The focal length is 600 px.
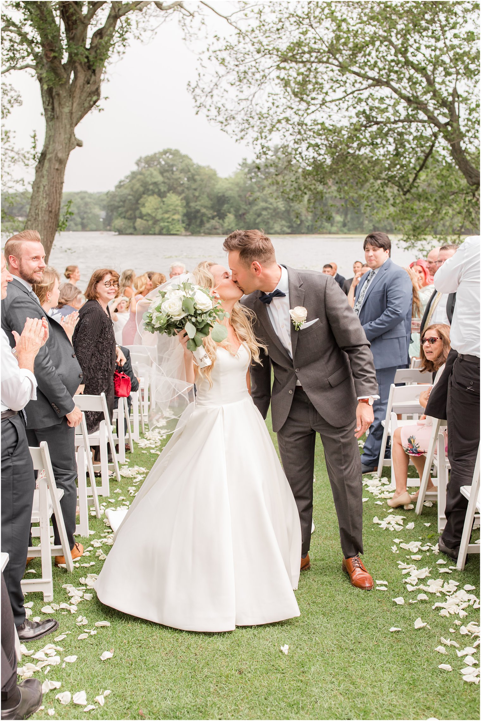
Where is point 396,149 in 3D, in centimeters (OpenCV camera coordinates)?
(318, -427, 1226)

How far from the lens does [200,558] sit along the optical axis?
3092 mm

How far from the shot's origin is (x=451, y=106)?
1159 cm

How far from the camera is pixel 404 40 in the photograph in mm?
11188

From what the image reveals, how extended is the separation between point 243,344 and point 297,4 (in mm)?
10648

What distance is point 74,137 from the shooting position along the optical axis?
33.9ft

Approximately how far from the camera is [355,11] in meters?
11.7

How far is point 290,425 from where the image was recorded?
146 inches

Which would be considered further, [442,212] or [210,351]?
[442,212]

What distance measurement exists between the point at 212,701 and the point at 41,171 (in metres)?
9.51

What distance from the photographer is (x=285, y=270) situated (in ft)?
11.6

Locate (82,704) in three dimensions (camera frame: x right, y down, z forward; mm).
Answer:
(-669, 1451, 2549)

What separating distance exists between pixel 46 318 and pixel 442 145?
1083 centimetres

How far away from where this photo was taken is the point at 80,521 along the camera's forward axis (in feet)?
15.0

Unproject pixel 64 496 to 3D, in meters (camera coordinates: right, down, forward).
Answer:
(-1.14, 0.88, 3.93)

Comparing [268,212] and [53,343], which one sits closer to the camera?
[53,343]

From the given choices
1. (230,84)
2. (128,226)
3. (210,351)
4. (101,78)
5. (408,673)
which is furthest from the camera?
(128,226)

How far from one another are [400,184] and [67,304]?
8.73 metres

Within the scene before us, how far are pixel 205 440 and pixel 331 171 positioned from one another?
10.5 metres

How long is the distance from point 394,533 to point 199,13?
1106 cm

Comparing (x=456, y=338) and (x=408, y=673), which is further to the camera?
(x=456, y=338)

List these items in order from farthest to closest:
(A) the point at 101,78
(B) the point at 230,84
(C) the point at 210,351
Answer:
(B) the point at 230,84 > (A) the point at 101,78 > (C) the point at 210,351

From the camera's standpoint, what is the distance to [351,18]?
11.6m
